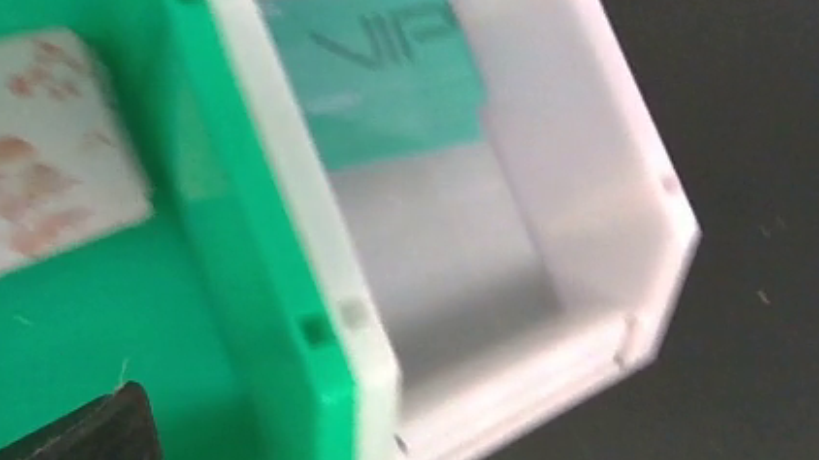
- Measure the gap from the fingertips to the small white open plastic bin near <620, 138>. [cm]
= 16.3
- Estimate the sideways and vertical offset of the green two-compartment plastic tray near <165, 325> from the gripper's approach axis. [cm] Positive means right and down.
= [-10.4, 7.0]
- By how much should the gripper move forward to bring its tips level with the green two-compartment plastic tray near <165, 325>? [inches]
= 4.5
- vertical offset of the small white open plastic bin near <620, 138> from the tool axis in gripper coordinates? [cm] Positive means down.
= 2.5
